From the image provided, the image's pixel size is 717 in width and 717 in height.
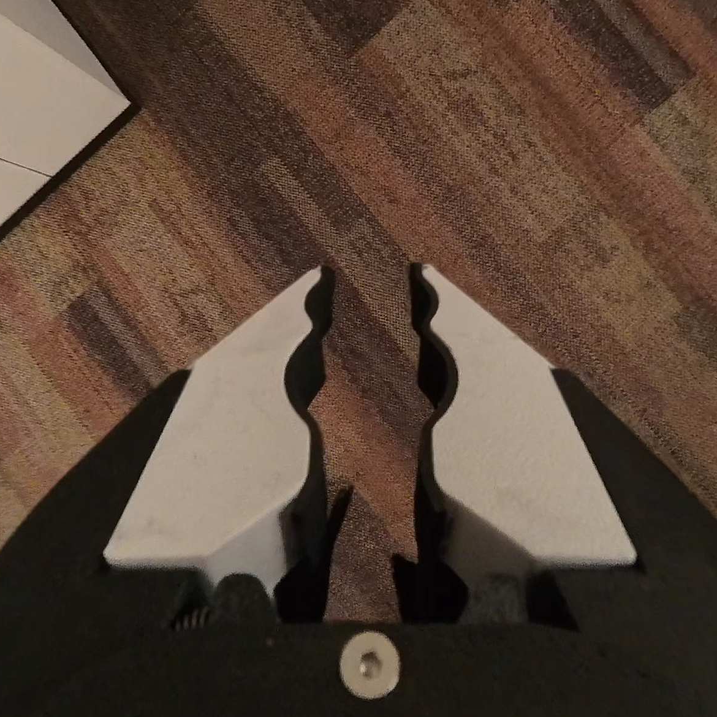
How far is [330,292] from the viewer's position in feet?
0.444

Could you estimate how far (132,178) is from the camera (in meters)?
1.127

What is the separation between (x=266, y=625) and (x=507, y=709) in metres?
0.025

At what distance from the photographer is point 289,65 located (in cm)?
104.8

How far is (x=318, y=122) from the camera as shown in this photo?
3.453 ft

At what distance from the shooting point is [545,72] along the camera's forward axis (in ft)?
3.188

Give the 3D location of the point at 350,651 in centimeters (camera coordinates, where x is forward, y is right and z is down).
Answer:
(5.3, -0.1, 3.0)

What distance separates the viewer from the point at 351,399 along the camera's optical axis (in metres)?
1.105

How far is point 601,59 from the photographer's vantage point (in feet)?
3.125

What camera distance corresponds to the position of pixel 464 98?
1.001 m

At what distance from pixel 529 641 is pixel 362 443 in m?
1.070

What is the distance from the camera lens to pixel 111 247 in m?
1.151

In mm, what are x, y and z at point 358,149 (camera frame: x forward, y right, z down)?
(1046, 1, -460)

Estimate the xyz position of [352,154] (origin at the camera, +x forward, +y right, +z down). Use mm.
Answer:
(1049, -14, -452)
